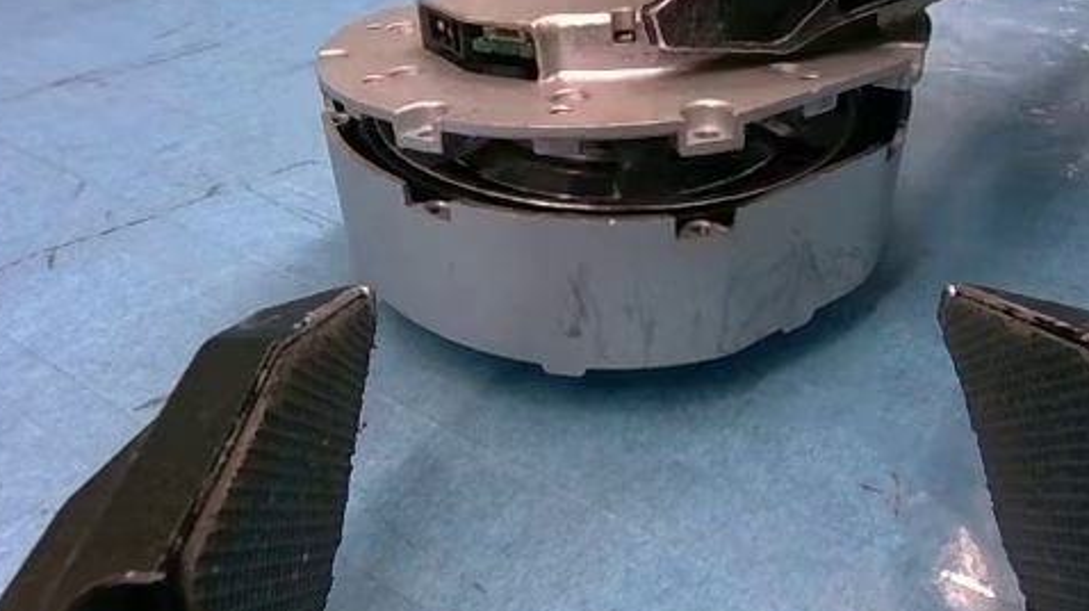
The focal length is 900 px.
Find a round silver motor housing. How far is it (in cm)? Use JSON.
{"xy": [572, 288], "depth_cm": 11.8}
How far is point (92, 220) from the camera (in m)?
0.181
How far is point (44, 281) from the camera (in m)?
0.162
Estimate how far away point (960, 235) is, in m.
0.168
